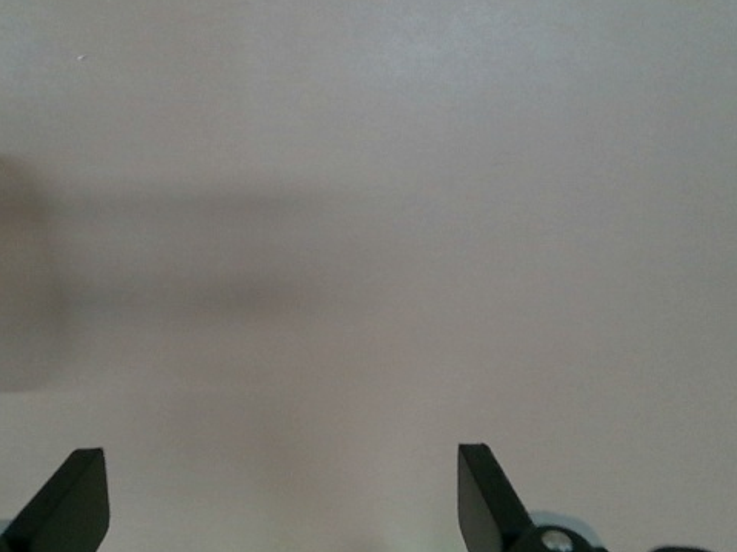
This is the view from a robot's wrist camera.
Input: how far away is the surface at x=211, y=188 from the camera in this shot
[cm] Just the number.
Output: 57.7
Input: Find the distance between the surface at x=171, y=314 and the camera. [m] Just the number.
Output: 0.614
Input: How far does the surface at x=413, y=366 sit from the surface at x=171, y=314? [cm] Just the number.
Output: 25.9
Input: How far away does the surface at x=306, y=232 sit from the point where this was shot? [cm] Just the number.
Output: 59.4
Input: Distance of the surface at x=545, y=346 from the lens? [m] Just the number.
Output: 0.637
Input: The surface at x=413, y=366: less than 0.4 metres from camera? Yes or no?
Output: no
